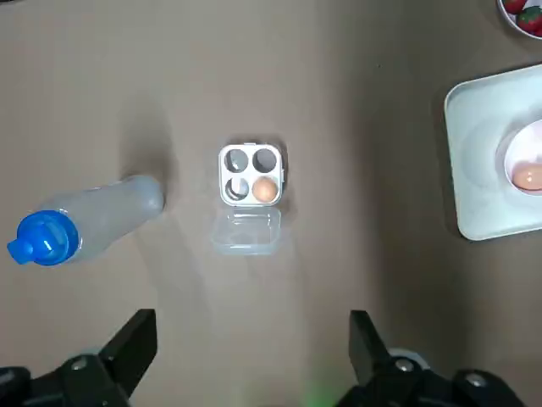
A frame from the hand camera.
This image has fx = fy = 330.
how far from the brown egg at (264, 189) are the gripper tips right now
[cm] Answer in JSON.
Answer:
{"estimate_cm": 39.0}
